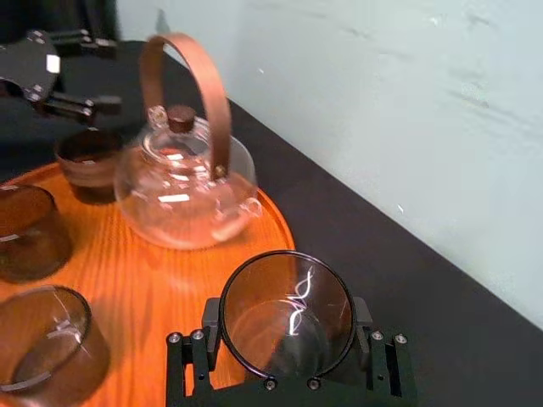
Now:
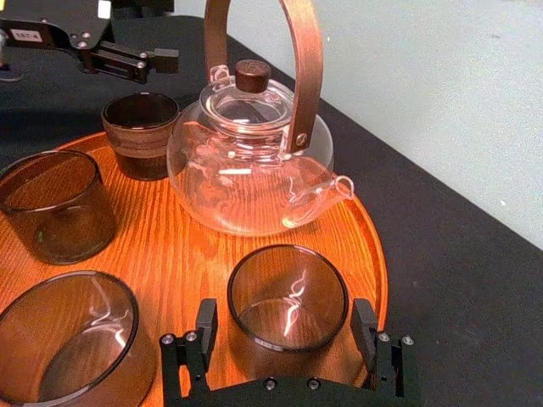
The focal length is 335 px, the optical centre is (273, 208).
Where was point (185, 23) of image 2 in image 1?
[133, 48]
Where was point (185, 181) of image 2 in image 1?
[131, 206]
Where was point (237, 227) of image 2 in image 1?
[178, 242]
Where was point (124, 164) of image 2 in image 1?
[77, 192]
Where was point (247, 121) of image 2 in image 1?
[179, 156]
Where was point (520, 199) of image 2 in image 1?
[410, 204]
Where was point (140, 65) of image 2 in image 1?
[87, 112]
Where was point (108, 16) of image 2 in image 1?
[57, 70]
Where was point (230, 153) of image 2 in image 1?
[167, 183]
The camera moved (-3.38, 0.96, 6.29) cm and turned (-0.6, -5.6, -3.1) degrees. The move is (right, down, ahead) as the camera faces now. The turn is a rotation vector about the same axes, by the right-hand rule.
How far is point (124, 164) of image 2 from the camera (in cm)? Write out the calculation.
Same point in image 1: (77, 192)
Lens distortion: small
Without the rotation = (77, 192) rotated by (0.6, 5.6, 3.1) degrees = (120, 180)
Disparity in y = 180 - 164 = 16 px
Pixels from centre = 180 - 208 = -28 px
Depth = (focal length * move down - pixels from centre * move ahead) / disparity = (335 * 0.96 - (-28) * 6.29) / 16 = (321.6 - (-176.12)) / 16 = 497.72 / 16 = 31.1 cm
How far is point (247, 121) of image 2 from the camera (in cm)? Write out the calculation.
Same point in image 1: (179, 156)
Lens distortion: small
Without the rotation = (179, 156) rotated by (0.6, 5.6, 3.1) degrees = (216, 150)
Disparity in x = 216 - 247 = -31 px
Pixels from centre = 216 - 273 = -57 px
Depth = (focal length * move right - pixels from centre * move ahead) / disparity = (335 * (-3.38) - (-57) * 6.29) / (-31) = (-1132.3 - (-358.53)) / (-31) = -773.77 / (-31) = 25.0 cm
